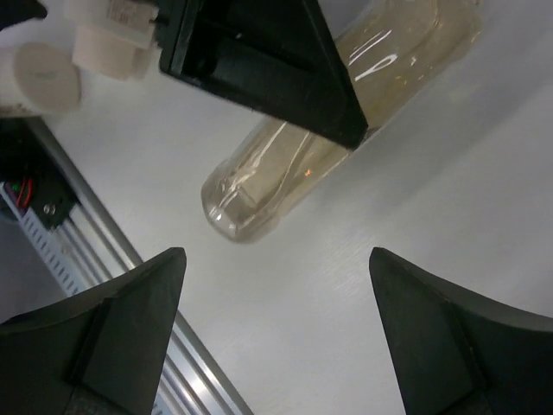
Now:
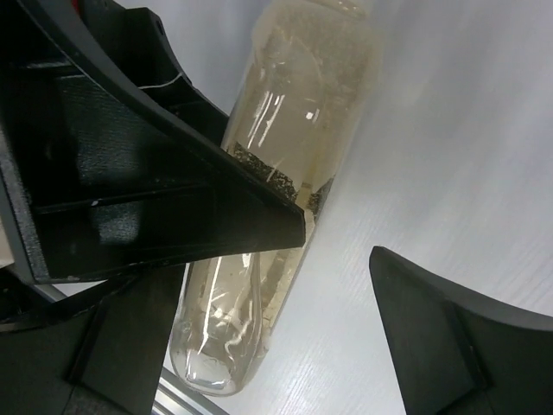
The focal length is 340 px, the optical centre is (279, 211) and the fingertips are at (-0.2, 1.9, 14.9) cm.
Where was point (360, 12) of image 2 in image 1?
[477, 1]
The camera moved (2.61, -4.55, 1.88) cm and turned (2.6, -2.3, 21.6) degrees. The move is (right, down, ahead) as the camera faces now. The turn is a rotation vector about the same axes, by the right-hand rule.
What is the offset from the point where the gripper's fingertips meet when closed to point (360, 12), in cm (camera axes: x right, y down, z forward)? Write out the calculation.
Same point in image 1: (477, 1)
Lens distortion: small
Without the rotation = (477, 1) rotated by (-2.6, 2.3, -21.6) degrees = (401, -41)
Disparity in y = -41 − 12 = -53 px
Pixels from centre = -41 − 211 = -252 px
Depth = (focal length × move down − pixels from centre × move ahead) / disparity = (340 × (-4.55) − (-252) × 1.88) / (-53) = (-1547 − (-473.76)) / (-53) = -1073.24 / (-53) = 20.2 cm
Right of the camera ≈ 4.9 cm
Down from the camera ≈ -12.0 cm
From the fingertips = (right, down, depth) − fingertips = (4.9, -12.0, 20.2) − (-0.2, 1.9, 14.9) = (5.1, -13.9, 5.3) cm
Between the fingers? no
